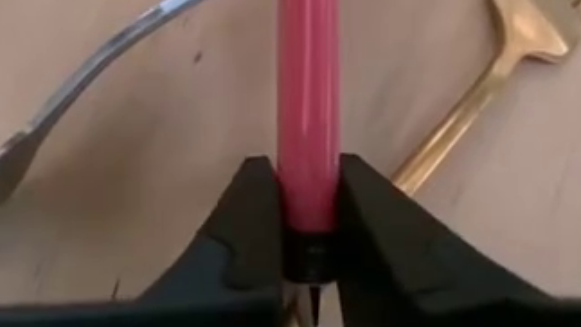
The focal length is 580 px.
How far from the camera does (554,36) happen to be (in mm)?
130

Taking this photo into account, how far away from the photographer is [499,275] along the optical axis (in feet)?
0.23

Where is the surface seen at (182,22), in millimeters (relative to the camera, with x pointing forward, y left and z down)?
(110, 21, -27)

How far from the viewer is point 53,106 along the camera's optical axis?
103 millimetres

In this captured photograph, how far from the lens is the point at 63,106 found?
0.342 feet

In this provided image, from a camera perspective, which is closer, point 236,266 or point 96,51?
point 236,266

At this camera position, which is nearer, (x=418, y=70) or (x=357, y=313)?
(x=357, y=313)

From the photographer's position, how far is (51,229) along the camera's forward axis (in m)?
0.10

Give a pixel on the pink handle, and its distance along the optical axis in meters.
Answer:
(304,167), 0.094 meters

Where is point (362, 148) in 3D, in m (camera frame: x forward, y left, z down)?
(0.120, -0.014, -0.003)

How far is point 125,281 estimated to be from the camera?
109 millimetres

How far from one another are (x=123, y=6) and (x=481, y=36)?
0.248 ft

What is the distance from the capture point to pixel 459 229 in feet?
0.42

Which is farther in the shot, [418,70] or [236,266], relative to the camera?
[418,70]

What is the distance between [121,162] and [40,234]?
1.9 cm

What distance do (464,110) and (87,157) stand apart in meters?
0.08

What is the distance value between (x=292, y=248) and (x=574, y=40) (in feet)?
0.27

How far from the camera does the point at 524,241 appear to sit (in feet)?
0.43
